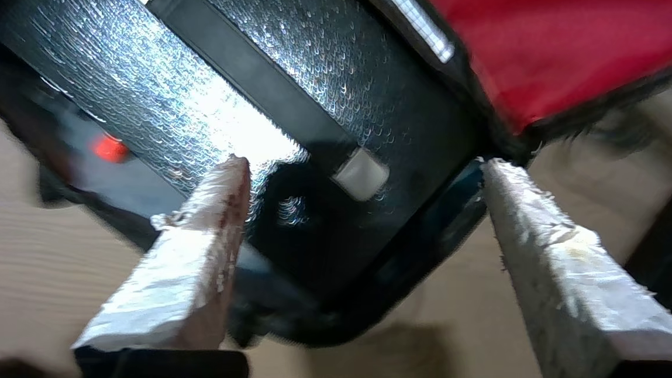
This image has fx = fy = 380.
1. Tell which is farther away: point (196, 122) or point (7, 270). Reply in plain English.
I'd go with point (7, 270).
2. distance camera point (282, 65)
Reply in plain English.
Maybe 22.9 cm.
3. closest to cam between point (64, 23) and point (495, 315)? Reply in plain English.
Point (64, 23) sits closer.
4. Work out how far point (464, 222) is from the camera's viewpoint. Reply in plain English.
Looks like 23.5 cm.
5. Depth to point (199, 20), please. Reply in plain English.
Around 21.8 cm.
6. I need the actual distance from point (495, 315) to point (199, 20), not the on-screen one. Reply in plain English.
I'd say 43.4 cm.
